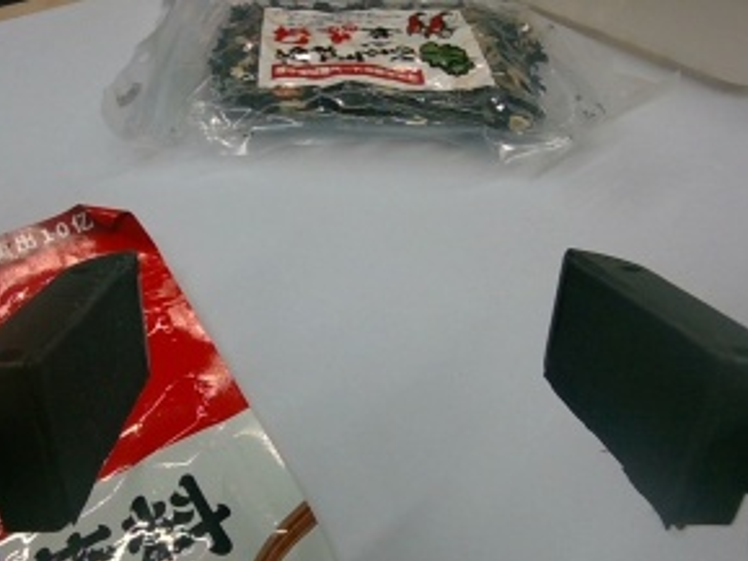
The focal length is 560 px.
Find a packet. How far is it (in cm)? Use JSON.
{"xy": [254, 76], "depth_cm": 28.6}
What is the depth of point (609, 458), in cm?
17.6
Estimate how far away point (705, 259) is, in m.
0.239
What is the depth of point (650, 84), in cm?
34.2
